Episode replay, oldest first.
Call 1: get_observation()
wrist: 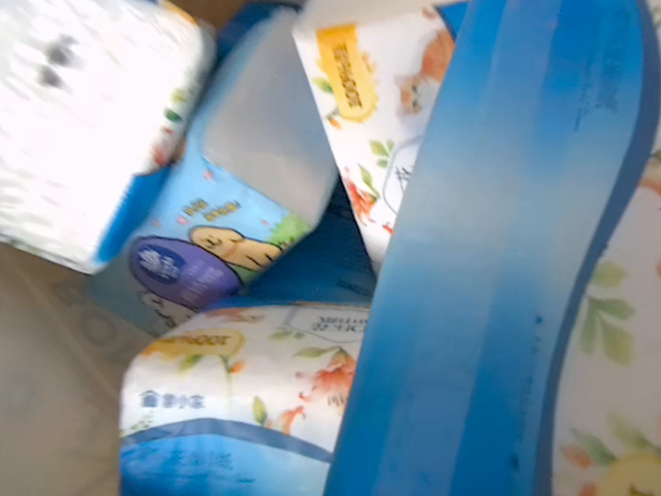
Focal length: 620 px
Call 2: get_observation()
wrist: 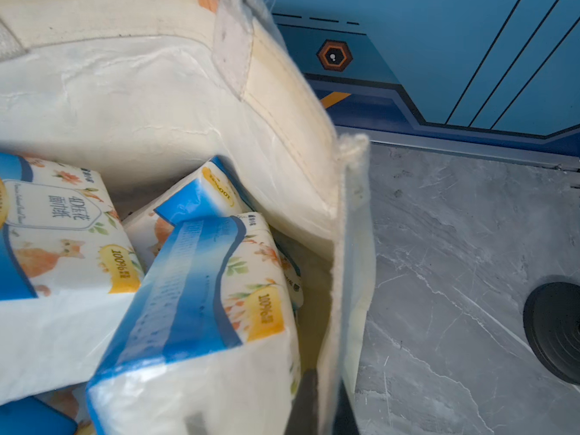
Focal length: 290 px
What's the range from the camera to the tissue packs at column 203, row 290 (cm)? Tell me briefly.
About 14.9 centimeters from the camera.
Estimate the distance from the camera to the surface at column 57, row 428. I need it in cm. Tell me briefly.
Looks like 21.0 centimeters.
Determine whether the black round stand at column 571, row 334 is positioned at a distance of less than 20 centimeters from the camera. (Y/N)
N
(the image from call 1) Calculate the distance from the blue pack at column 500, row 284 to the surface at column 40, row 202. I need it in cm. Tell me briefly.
Looks like 18.7 centimeters.
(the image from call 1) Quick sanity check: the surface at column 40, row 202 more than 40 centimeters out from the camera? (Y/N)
N
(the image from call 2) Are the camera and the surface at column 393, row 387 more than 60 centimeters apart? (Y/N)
N
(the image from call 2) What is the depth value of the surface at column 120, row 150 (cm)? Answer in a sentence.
The depth is 23.7 centimeters.
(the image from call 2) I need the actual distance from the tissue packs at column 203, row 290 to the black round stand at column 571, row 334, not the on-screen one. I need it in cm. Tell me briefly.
About 42.8 centimeters apart.
